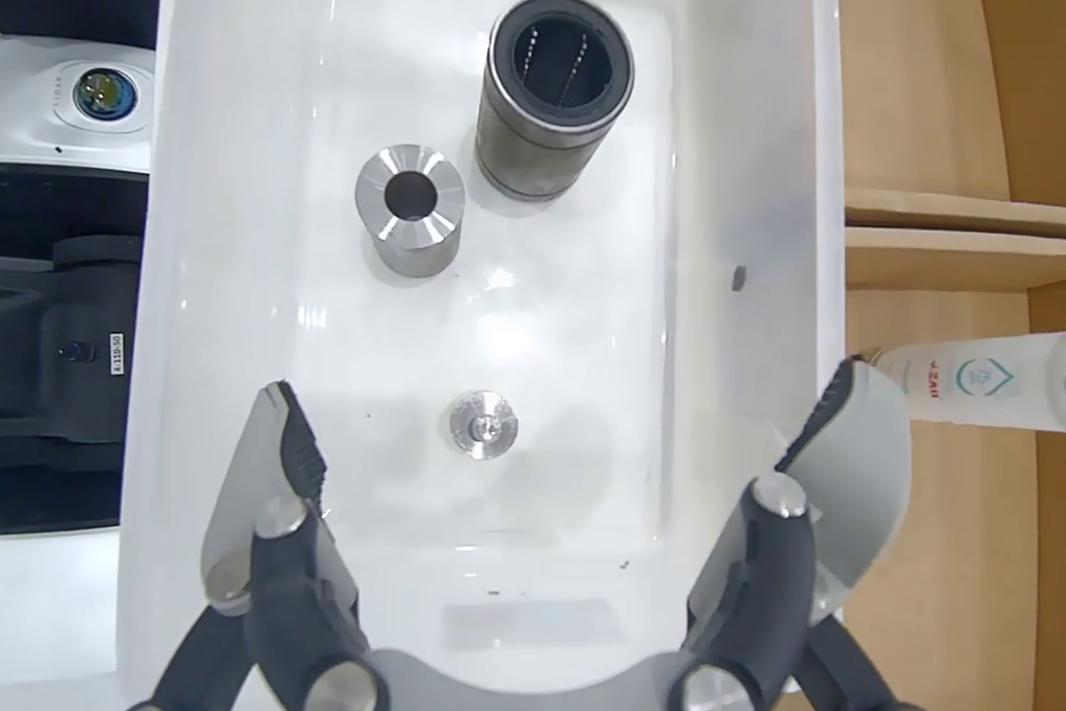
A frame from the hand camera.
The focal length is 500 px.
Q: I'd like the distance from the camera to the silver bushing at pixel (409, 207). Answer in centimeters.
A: 18.4 cm
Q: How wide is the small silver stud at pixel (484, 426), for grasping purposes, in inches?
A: 1.2 in
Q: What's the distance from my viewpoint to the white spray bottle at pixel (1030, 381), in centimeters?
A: 18.2 cm
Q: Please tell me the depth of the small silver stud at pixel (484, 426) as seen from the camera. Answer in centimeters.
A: 22.7 cm
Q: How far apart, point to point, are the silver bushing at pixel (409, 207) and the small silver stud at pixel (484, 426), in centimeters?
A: 9.9 cm
